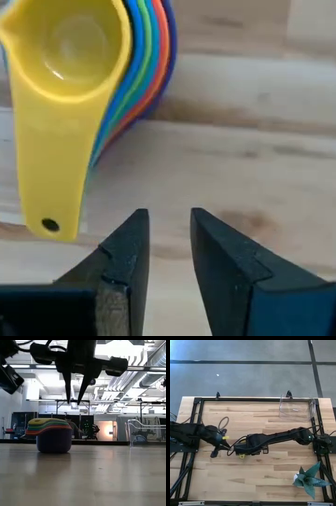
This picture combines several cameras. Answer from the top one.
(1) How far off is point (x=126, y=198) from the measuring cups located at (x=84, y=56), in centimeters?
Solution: 10.7 cm
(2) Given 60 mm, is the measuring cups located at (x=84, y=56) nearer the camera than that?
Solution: nope
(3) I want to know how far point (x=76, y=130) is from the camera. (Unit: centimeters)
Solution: 13.2 cm
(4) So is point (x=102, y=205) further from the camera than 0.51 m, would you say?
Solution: nope
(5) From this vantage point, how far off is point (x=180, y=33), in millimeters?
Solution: 189 mm
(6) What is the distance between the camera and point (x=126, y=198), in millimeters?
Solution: 215 mm
